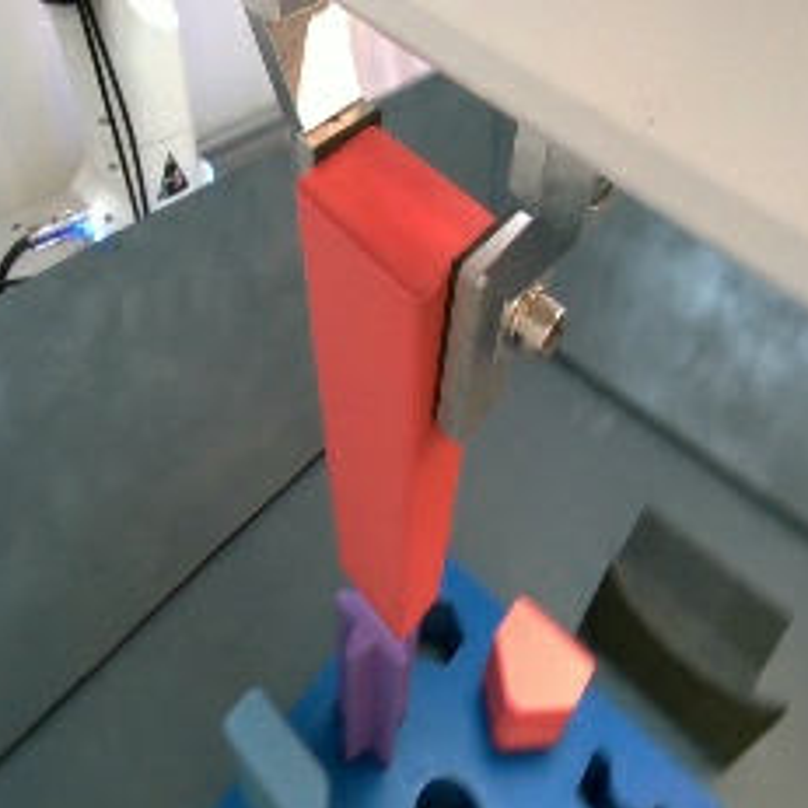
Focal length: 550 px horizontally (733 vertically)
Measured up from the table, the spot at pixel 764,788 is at 0.00 m.
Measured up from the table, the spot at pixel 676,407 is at 0.02 m.
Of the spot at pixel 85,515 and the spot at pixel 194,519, the spot at pixel 85,515 is higher.
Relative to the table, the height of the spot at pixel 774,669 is 0.00 m.
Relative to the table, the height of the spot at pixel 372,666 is 0.13 m.
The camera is 0.39 m above the table.
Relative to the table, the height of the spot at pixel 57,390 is 0.12 m.
